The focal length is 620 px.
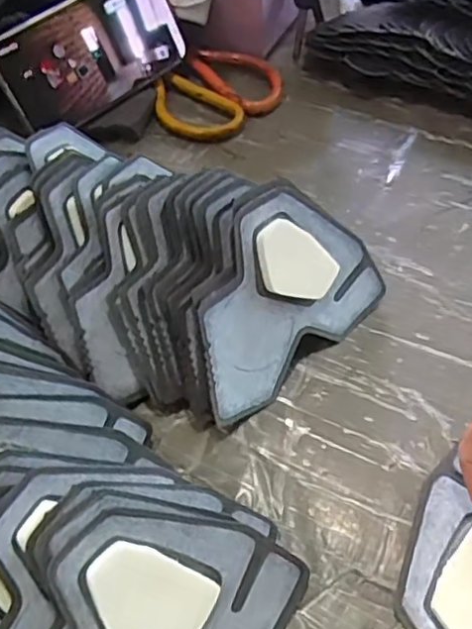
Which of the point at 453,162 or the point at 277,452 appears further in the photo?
the point at 453,162

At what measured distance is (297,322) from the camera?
13.45 inches

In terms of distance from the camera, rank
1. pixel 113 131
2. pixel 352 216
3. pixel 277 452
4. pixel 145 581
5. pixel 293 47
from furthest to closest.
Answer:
pixel 293 47 > pixel 113 131 > pixel 352 216 > pixel 277 452 > pixel 145 581

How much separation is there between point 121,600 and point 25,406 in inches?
3.76

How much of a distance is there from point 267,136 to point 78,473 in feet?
1.008

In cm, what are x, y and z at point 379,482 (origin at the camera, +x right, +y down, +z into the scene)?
(7.3, 8.6, 31.5)

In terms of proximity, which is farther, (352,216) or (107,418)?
(352,216)

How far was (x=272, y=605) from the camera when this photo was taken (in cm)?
26.8

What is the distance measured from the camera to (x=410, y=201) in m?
0.423

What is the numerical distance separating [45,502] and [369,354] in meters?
0.196

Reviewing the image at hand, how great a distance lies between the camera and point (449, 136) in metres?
0.464

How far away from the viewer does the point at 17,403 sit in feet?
0.900

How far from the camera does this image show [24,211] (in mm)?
337

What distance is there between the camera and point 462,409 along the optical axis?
33.2 cm

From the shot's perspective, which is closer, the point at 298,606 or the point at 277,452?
the point at 298,606

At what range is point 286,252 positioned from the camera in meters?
0.323

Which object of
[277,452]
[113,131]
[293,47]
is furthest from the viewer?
[293,47]

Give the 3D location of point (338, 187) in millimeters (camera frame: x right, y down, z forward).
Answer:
(72, -89, 439)

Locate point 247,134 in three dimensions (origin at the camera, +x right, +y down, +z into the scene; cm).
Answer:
(0.8, -13.7, 47.3)

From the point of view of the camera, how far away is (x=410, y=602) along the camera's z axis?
0.900ft

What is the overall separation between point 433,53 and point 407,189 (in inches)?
4.33

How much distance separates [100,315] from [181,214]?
0.070 m

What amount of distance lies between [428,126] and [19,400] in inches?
14.16
